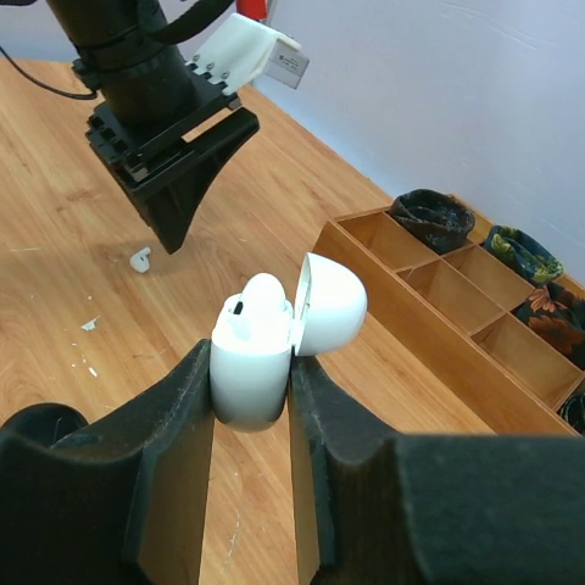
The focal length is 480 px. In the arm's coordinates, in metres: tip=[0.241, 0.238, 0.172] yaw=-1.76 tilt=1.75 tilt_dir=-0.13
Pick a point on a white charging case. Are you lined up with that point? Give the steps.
White charging case: pixel (256, 341)
Spot straight below the gripper: (252, 351)
Gap right in the picture ≈ -0.005 m
Gap up in the picture ≈ -0.016 m (measured in the arm's xy plane; from this camera angle, the point appears above the landing spot)
Picture right, in the arm's axes = (cos(yaw), sin(yaw)) = (cos(-1.76), sin(-1.76)) = (-0.188, -0.982)
Picture up, in the arm's axes = (-sin(yaw), cos(yaw)) = (0.982, -0.188)
Move = gap right · picture right + gap up · picture up = -0.005 · (-0.188, -0.982) + (-0.016) · (0.982, -0.188) = (-0.015, 0.008) m
Goal = tip + move = (0.241, 0.238) + (-0.015, 0.008) = (0.226, 0.246) m
Distance to move = √((-0.015)² + 0.008²) = 0.017 m
Lined up (within 0.02 m)? 0.017 < 0.02, so yes
